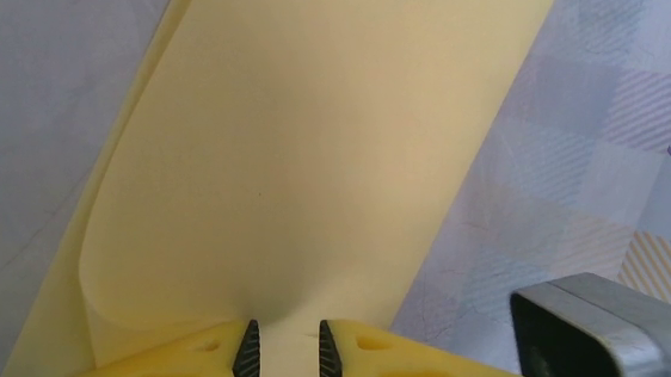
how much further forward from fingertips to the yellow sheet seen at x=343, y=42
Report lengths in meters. 0.019
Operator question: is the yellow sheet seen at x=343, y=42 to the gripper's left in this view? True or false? false
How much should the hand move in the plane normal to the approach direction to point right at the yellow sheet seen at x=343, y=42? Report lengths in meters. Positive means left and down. [-0.010, -0.055]
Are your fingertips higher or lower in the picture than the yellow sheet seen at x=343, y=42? lower
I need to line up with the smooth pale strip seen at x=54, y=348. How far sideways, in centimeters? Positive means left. 3.3
